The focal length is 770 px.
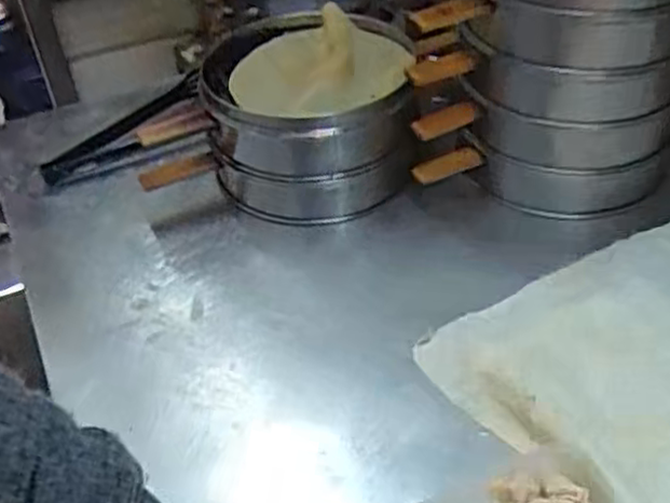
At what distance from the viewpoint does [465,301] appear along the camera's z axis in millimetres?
744

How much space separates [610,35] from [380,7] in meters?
0.42

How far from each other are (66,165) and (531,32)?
566mm

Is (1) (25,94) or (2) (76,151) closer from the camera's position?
(2) (76,151)

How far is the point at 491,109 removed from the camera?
775mm

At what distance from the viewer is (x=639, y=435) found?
57.6 centimetres

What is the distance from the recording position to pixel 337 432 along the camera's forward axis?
25.02 inches

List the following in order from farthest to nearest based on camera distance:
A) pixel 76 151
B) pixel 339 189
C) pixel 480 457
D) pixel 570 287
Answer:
pixel 76 151, pixel 339 189, pixel 570 287, pixel 480 457

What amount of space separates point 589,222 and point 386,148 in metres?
0.23

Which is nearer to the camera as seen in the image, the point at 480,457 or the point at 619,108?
the point at 480,457

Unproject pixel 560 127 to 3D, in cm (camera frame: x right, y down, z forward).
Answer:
(22.1, -12.1, 74.7)

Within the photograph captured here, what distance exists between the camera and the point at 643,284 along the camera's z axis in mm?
706

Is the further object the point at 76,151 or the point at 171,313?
the point at 76,151

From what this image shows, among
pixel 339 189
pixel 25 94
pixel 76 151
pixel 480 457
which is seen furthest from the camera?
pixel 25 94

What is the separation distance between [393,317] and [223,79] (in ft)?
1.07

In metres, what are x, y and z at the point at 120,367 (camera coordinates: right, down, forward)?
(-0.196, 0.106, 0.714)

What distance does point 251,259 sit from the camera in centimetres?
80.6

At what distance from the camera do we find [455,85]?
0.78 meters

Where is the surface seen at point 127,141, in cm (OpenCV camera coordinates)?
(-24.6, -13.0, 92.4)

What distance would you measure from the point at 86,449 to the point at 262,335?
413 mm

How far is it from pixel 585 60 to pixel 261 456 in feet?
1.46

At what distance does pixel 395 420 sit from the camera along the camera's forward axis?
63.7cm

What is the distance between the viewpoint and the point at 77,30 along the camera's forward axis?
168.9 centimetres
